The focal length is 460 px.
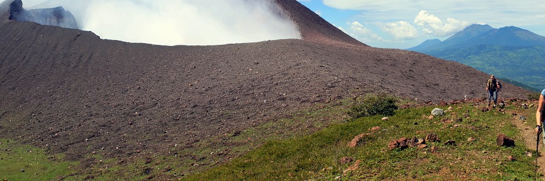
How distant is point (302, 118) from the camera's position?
18016mm

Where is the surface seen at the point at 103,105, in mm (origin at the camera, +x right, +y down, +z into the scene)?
(-9497, 842, 25804)

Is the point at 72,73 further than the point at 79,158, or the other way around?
the point at 72,73

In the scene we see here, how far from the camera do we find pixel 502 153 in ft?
30.3

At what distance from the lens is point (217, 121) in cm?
2043

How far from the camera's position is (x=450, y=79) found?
29.5 m

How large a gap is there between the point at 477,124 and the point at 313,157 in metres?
4.17

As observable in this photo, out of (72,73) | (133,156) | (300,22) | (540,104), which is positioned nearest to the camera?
(540,104)

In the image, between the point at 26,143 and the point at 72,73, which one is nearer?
the point at 26,143

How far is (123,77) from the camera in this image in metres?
29.8

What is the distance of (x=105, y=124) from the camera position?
23042mm

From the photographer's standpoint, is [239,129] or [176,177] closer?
[176,177]

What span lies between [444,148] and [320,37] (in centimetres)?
3491

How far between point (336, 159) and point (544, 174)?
13.3ft

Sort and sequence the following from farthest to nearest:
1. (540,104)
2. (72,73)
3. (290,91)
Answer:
(72,73) → (290,91) → (540,104)

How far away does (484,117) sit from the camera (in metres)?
12.2

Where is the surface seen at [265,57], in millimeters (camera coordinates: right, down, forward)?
(-446, -2150, 29497)

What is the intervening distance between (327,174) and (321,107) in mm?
9432

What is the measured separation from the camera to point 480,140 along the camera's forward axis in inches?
398

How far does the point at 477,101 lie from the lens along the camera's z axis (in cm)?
1530

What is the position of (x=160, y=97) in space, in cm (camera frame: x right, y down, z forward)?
(-621, 40, 2538)

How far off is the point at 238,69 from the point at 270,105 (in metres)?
7.24

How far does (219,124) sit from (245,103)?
2.56 meters
